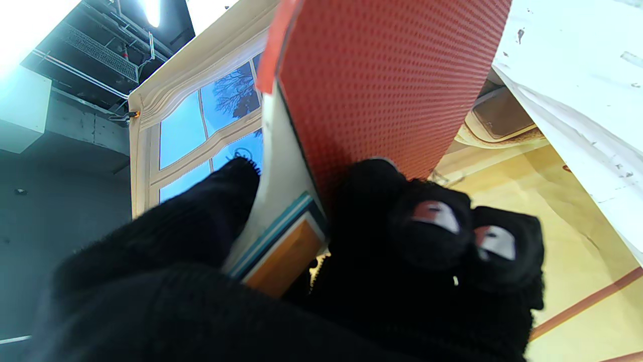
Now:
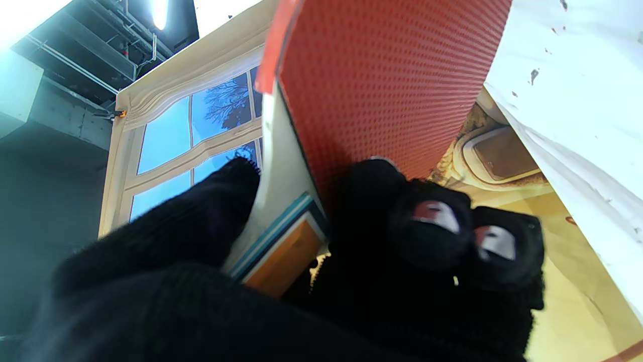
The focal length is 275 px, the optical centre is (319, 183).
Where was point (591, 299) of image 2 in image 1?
[588, 237]
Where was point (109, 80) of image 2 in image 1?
[113, 84]
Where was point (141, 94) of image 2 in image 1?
[151, 94]
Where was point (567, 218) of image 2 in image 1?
[564, 167]
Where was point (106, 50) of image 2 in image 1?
[107, 54]
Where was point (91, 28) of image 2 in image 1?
[89, 34]
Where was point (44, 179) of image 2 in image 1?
[67, 186]
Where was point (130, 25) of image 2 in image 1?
[125, 26]
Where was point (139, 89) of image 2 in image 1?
[149, 89]
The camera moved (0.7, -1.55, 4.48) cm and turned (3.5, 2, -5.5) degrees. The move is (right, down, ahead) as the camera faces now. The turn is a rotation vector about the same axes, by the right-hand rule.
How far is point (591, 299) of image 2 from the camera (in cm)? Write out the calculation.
Same point in image 1: (588, 237)
Lens distortion: small
Without the rotation = (588, 237) rotated by (-3.5, -2, 5.5) degrees = (567, 277)
Parallax in x = 567 - 591 = -24 px
Pixels from centre = 567 - 319 = 248 px
Depth = (focal length * move right - pixels from centre * move ahead) / parallax = (275 * 0.7 - 248 * 4.48) / (-24) = (192.5 - 1111.04) / (-24) = -918.54 / (-24) = 38.3 cm
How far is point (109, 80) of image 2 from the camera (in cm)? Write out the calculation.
Same point in image 1: (113, 84)
Lens distortion: small
Without the rotation = (113, 84) rotated by (-3.5, -2, 5.5) degrees = (112, 81)
Parallax in x = 112 - 109 = 3 px, too small to triangulate
Depth ~ 260.4 cm
